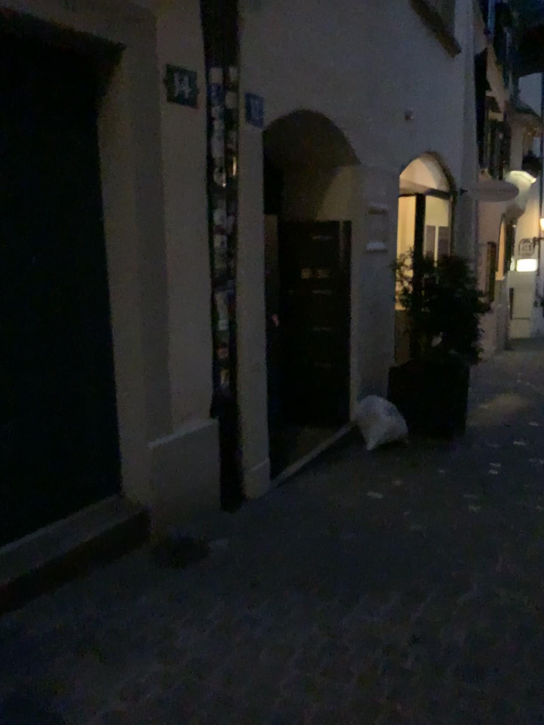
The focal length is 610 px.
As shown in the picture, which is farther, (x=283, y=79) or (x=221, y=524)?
(x=283, y=79)

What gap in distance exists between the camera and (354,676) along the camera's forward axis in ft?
6.56

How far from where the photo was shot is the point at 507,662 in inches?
83.1

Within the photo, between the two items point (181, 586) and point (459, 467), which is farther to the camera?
point (459, 467)

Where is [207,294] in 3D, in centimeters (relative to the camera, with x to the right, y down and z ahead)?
(-33, -31, 311)

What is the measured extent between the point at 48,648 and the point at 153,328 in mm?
1353

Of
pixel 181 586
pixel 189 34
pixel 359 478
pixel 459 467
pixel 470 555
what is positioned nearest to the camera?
pixel 181 586

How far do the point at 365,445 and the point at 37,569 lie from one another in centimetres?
303

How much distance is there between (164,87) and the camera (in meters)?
2.72

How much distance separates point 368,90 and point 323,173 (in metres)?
0.69

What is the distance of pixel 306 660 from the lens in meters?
2.06

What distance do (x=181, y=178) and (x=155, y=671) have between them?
6.76 feet

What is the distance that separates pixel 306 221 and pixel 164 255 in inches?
93.7

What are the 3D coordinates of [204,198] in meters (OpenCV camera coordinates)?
(-0.33, -0.77, 3.00)

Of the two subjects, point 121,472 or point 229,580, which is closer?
point 229,580

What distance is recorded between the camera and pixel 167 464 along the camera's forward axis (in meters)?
2.95

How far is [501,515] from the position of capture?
353cm

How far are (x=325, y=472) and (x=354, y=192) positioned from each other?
7.30ft

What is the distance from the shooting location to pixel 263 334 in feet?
11.7

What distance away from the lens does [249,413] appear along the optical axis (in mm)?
3531

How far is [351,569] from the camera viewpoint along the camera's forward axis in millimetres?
2740

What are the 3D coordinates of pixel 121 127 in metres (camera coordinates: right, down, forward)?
(-0.64, -0.98, 2.61)

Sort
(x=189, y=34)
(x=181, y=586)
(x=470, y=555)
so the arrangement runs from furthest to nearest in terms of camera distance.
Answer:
(x=470, y=555) → (x=189, y=34) → (x=181, y=586)
